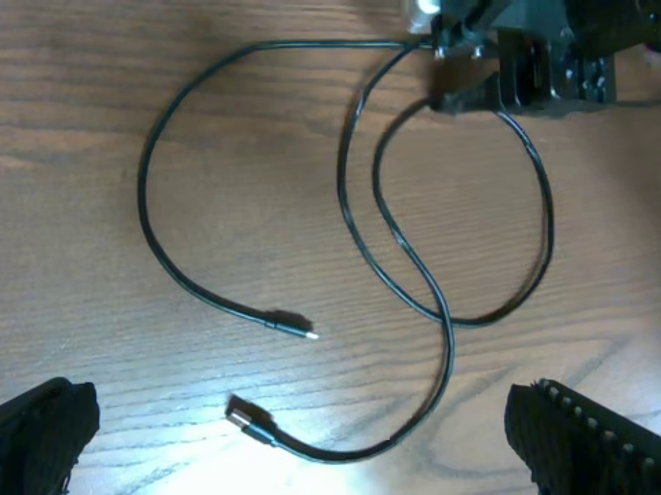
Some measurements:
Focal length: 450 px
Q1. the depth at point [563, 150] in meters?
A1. ~0.362 m.

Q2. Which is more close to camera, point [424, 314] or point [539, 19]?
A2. Point [539, 19].

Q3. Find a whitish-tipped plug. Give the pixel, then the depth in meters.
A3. [298, 330], 0.286 m

